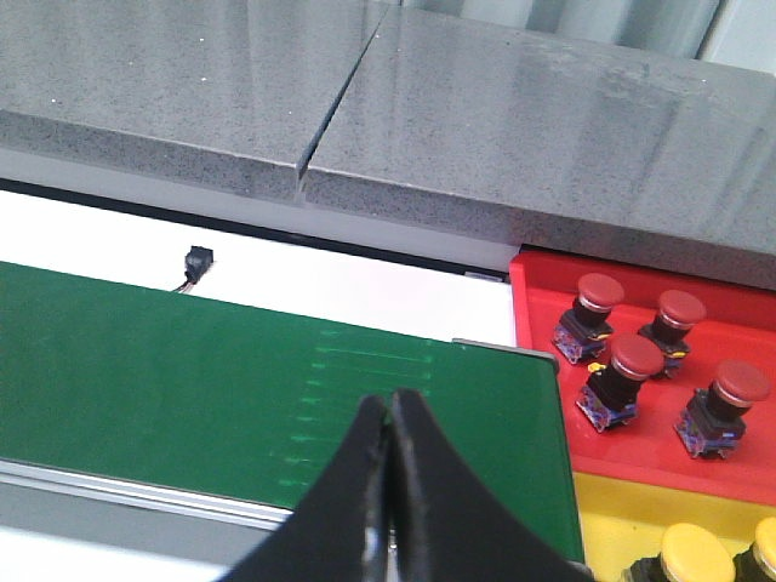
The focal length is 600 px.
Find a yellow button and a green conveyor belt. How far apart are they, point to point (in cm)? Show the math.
Yellow button: at (694, 557), depth ≈ 31.6 cm
Green conveyor belt: at (130, 382), depth ≈ 36.5 cm
Difference in the image plane ≈ 32.7 cm
Depth difference = 36.5 - 31.6 = 4.9 cm
Total distance = √(difference in the image plane² + depth difference²) = √(32.7² + 4.9²) = 33.1 cm
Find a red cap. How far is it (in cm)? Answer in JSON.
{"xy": [637, 357], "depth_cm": 43.1}
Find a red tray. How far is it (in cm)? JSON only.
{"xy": [643, 451], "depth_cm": 46.0}
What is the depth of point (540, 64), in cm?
88.5
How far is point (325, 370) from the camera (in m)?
0.39
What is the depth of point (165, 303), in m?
0.42
